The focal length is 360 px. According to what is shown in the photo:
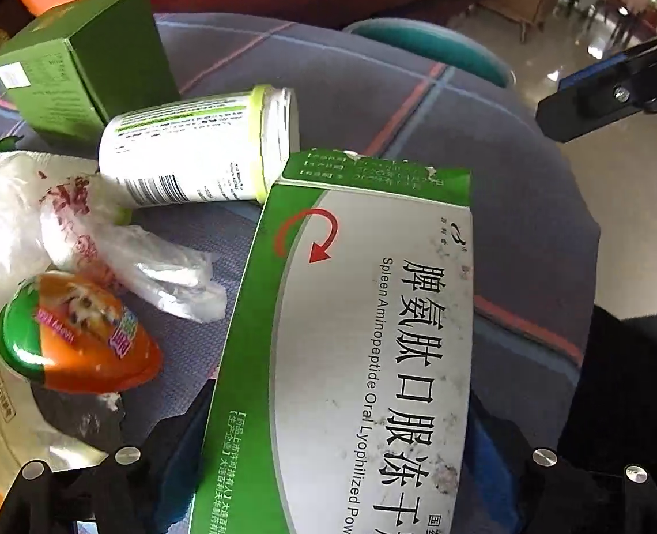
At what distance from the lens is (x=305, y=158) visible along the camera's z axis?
0.13 m

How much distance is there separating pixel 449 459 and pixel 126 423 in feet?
0.39

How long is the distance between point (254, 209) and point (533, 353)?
5.67 inches

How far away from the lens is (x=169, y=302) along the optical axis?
0.12 metres

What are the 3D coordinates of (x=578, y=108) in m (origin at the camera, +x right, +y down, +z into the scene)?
(0.088, -0.059, 0.094)

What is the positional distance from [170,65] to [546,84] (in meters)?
1.65

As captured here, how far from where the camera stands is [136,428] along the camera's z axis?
11.3 centimetres

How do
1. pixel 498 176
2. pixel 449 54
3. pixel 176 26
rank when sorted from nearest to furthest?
pixel 498 176
pixel 176 26
pixel 449 54

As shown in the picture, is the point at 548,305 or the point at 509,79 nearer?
the point at 548,305

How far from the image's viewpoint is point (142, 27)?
14.6 centimetres

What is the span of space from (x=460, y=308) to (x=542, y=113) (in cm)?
8.1

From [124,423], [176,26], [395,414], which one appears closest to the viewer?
[395,414]

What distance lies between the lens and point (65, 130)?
0.557 ft

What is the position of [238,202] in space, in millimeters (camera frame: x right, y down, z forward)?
(-43, -31, 165)

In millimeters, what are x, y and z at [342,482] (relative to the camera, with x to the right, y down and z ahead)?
(3, 53, 76)

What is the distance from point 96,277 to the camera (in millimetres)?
114

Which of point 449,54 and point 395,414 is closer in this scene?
point 395,414

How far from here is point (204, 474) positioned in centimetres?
7.6

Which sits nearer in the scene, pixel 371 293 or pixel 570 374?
pixel 371 293

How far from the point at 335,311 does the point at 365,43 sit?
0.26m

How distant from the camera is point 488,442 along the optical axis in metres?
0.08

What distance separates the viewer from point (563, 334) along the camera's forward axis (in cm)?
14.0

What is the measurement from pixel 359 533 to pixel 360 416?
0.103ft
